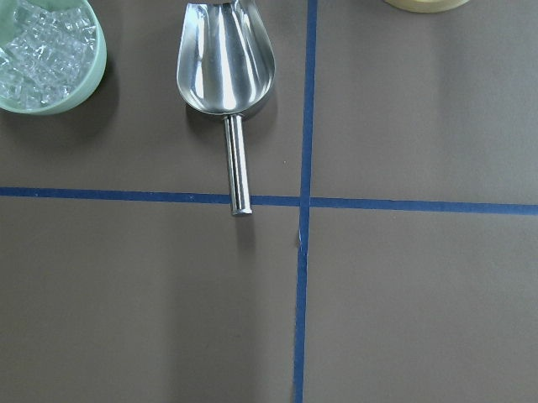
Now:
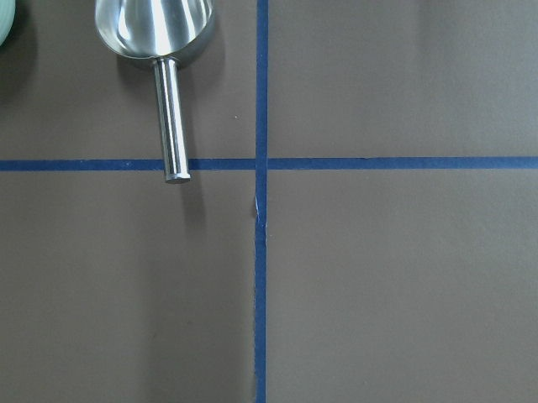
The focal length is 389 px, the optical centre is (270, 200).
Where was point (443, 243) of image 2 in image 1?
[458, 275]
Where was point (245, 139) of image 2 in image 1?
[291, 181]
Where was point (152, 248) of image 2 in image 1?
[209, 270]
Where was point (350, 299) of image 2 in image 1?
[378, 321]
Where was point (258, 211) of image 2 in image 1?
[301, 242]
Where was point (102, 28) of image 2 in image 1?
[181, 87]
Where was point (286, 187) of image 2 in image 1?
[325, 222]
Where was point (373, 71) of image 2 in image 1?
[401, 129]
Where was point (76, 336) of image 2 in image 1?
[139, 344]
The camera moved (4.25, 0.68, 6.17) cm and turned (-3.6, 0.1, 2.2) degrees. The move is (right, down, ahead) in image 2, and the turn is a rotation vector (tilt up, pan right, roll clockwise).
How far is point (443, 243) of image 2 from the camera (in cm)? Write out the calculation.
Match in image 1: (458, 275)
Lens distortion: small
Corrected for the turn = (458, 275) rotated by (3.6, -0.1, -2.2) degrees = (458, 243)
Shift in x = 458 − 443 = 15 px
Pixels from centre = 458 − 270 = 188 px
Depth = (focal length × move right − pixels from centre × move ahead) ÷ shift = (389 × 4.25 − 188 × 6.17) ÷ 15 = (1653.25 − 1159.96) ÷ 15 = 493.29 ÷ 15 = 32.9 cm
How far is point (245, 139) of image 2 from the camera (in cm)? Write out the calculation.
Match in image 1: (291, 181)
Lens distortion: small
Corrected for the turn = (291, 181) rotated by (3.6, -0.1, -2.2) degrees = (289, 156)
Shift in x = 289 − 245 = 44 px
Pixels from centre = 289 − 270 = 19 px
Depth = (focal length × move right − pixels from centre × move ahead) ÷ shift = (389 × 4.25 − 19 × 6.17) ÷ 44 = (1653.25 − 117.23) ÷ 44 = 1536.02 ÷ 44 = 34.9 cm
